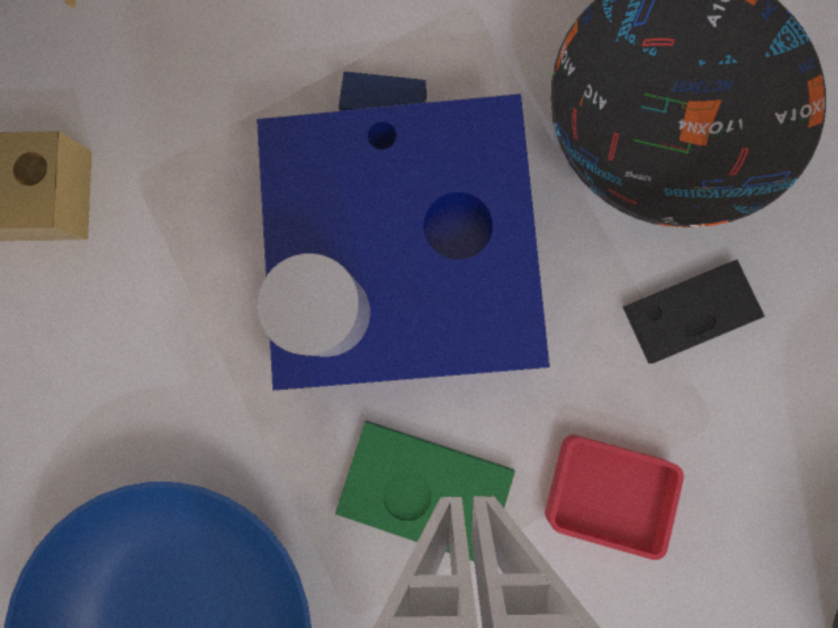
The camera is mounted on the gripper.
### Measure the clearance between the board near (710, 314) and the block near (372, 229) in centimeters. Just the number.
6

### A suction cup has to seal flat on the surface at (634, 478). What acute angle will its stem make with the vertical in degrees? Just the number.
0

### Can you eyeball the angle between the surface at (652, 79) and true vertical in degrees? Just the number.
49

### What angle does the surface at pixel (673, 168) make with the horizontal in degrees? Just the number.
0

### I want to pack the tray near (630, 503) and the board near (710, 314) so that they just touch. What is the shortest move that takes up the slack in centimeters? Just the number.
5

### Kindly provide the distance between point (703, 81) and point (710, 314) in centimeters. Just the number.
15

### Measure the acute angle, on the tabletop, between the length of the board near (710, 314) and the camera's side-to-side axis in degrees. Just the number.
23

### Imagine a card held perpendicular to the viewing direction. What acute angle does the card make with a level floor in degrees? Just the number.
6

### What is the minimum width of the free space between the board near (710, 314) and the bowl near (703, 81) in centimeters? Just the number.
4

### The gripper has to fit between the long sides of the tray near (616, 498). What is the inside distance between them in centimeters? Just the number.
5

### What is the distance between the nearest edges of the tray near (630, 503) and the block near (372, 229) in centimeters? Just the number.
5

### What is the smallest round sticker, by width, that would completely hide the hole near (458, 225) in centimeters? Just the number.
4

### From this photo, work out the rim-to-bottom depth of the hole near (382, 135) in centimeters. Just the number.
3

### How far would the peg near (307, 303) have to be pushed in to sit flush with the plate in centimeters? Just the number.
4

